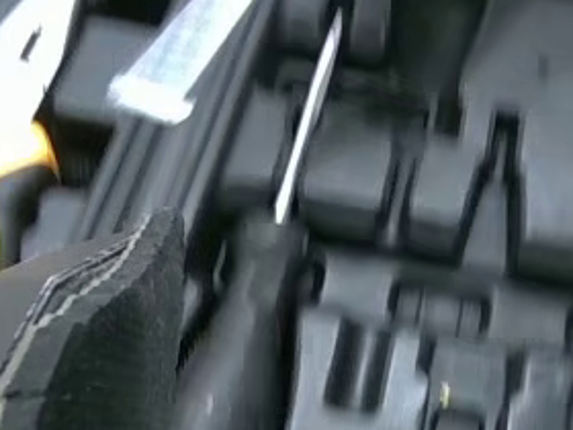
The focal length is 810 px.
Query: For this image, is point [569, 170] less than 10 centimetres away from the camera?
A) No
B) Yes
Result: A) No
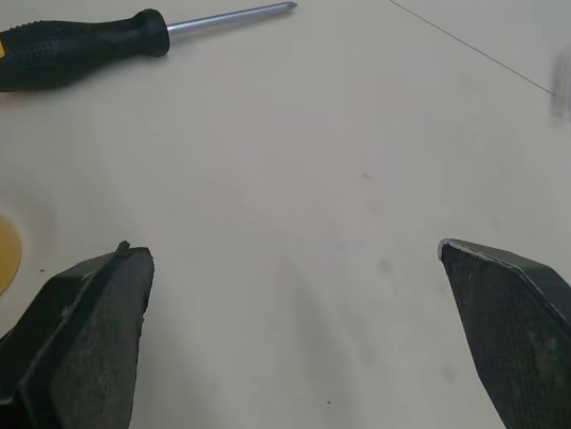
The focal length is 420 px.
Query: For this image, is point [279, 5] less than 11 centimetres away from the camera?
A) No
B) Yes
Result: A) No
